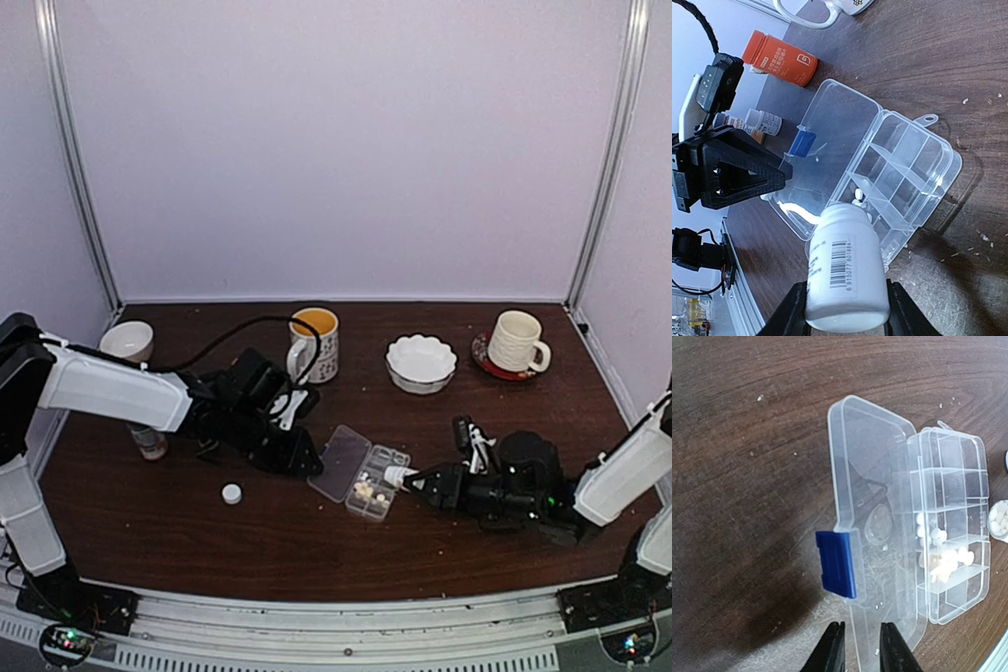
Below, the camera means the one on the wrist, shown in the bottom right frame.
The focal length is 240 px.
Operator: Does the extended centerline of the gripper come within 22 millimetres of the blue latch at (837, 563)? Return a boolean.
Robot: false
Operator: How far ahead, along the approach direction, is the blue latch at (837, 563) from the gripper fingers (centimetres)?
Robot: 0.5 centimetres
